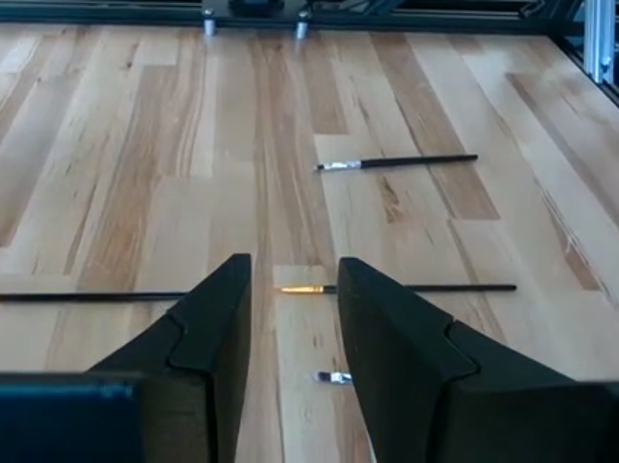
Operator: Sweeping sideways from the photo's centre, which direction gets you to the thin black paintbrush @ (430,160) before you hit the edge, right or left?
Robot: right
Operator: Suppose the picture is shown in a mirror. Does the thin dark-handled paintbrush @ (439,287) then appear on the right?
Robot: no
